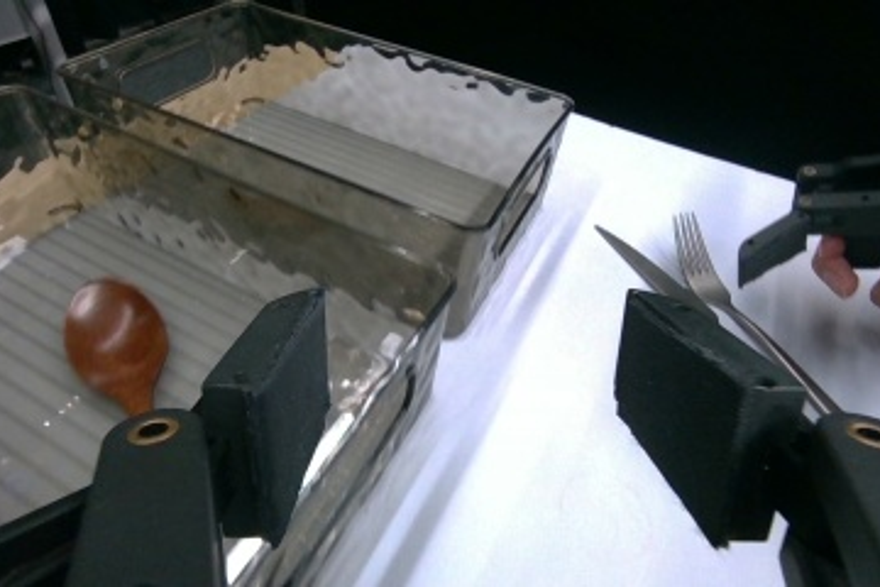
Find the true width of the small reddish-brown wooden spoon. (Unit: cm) About 4.5 cm.
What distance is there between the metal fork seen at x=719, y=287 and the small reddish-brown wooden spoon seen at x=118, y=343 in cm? About 32.7 cm apart.
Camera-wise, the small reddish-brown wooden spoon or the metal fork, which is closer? Should be the small reddish-brown wooden spoon.
